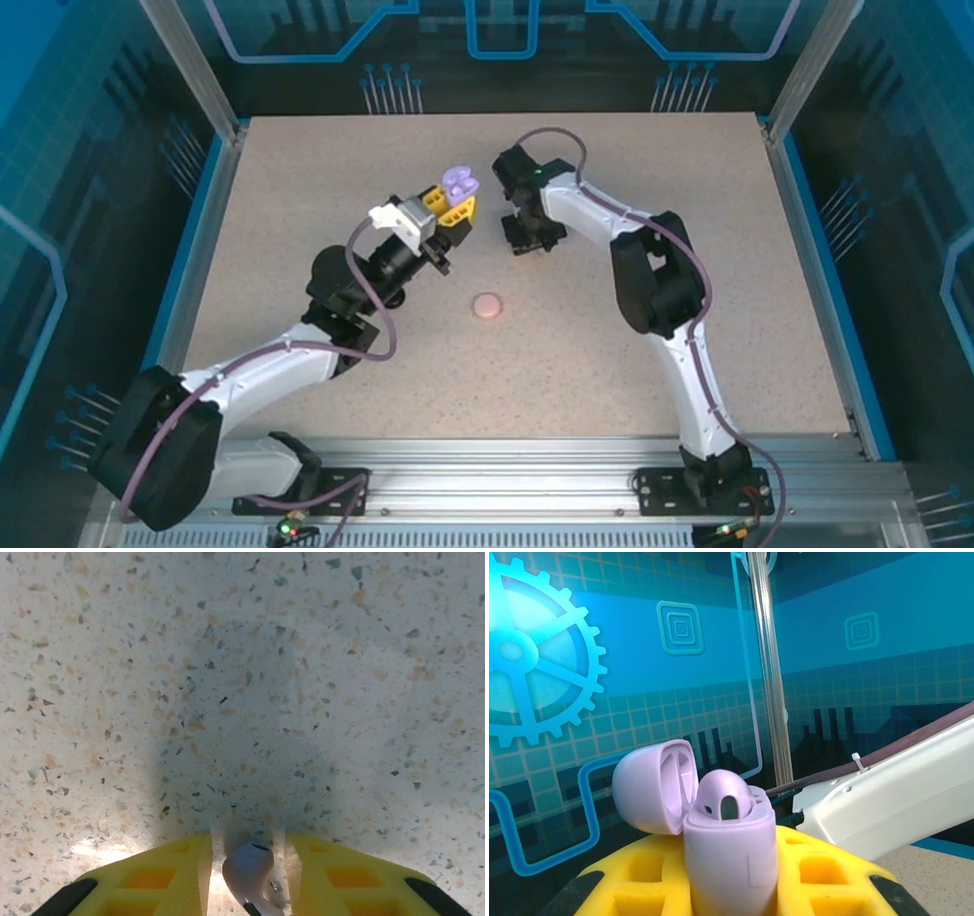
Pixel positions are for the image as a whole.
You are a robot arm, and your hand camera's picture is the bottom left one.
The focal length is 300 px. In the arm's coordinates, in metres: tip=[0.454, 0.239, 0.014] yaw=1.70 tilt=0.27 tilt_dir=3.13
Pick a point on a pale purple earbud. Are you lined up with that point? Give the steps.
Pale purple earbud: at (246, 872)
Spot straight below the gripper: (247, 847)
Error right in the picture ≈ -0.001 m
Error up in the picture ≈ -0.006 m
Picture right, in the arm's axes = (cos(yaw), sin(yaw)) = (cos(1.70), sin(1.70)) = (-0.129, 0.992)
Picture up, in the arm's axes = (-sin(yaw), cos(yaw)) = (-0.992, -0.129)
Move = error right * picture right + error up * picture up = -0.001 * (-0.129, 0.992) + (-0.006) * (-0.992, -0.129) = (0.006, 0.000) m
Goal = tip + move = (0.454, 0.239) + (0.006, 0.000) = (0.460, 0.239) m
Distance to move = sqrt(0.006^2 + 0.000^2) = 0.006 m
Lined up (within 0.02 m)? 0.006 < 0.02, so yes
